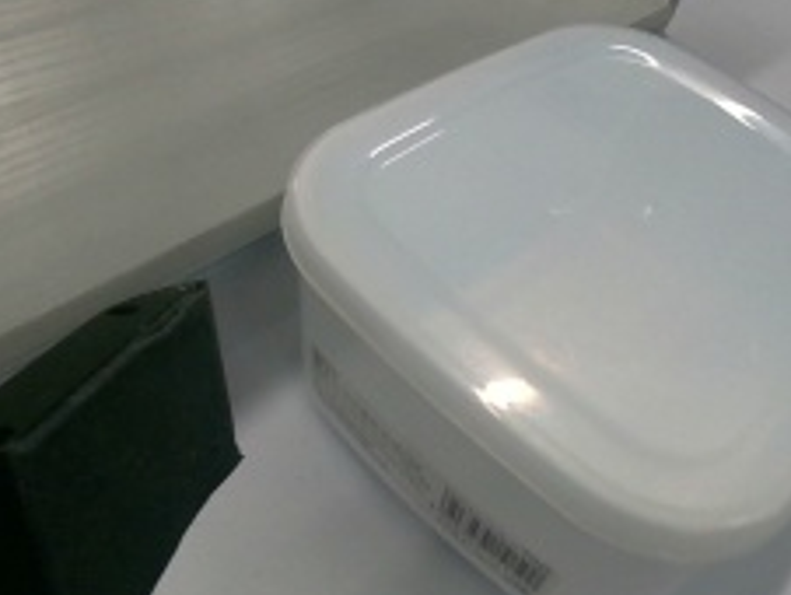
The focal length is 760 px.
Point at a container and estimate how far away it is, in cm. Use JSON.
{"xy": [603, 271], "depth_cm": 14.4}
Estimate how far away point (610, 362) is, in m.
0.131
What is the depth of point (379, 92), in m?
0.243
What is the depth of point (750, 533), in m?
0.119
